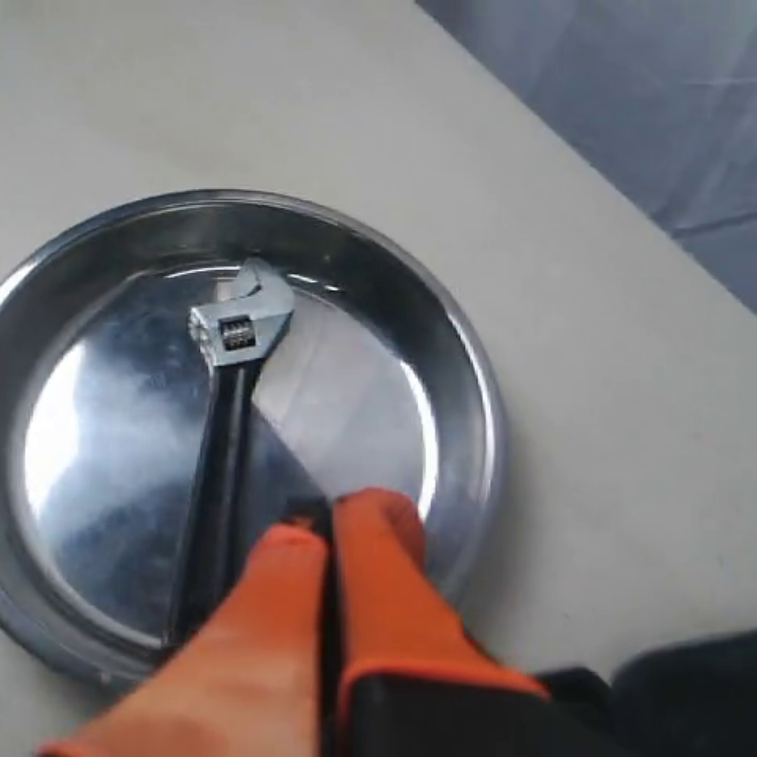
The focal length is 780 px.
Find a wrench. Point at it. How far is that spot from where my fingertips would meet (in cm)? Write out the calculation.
Where the fingertips would meet: pixel (331, 548), depth: about 12.0 cm
Wrench: pixel (227, 426), depth: about 34.5 cm
Forward = object depth - fingertip depth = 34.5 - 12.0 = 22.5 cm
Right of the fingertips: about -4.7 cm
Down from the fingertips: about 0.6 cm
Straight-line distance = sqrt(forward^2 + right^2 + down^2) = sqrt(22.5^2 + (-4.7)^2 + 0.6^2) = 23.0 cm
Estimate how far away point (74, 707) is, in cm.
29.4
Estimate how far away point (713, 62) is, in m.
0.463
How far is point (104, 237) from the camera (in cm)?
34.8
